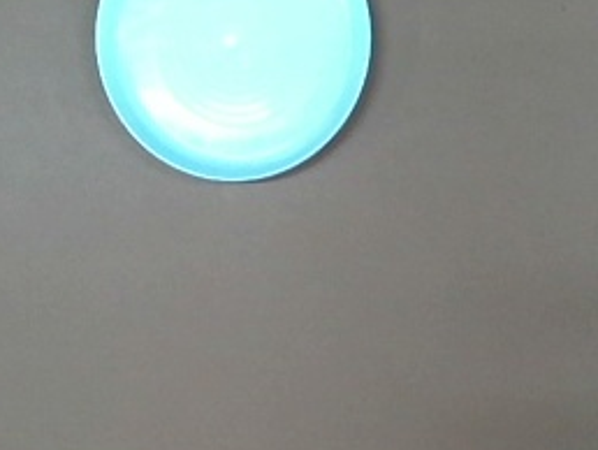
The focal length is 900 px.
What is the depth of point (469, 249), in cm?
62.8
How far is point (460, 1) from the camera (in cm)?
60.1
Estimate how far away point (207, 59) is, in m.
0.611
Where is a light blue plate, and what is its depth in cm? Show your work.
Location: (232, 19)
Opposite edges: (96, 37), (369, 37)
Size in the image = 369 - 96 = 273 px
Actual size ~ 18.4 cm
Depth = focal length * actual size / size in the image = 900 * 18.4 / 273 = 60.7 cm
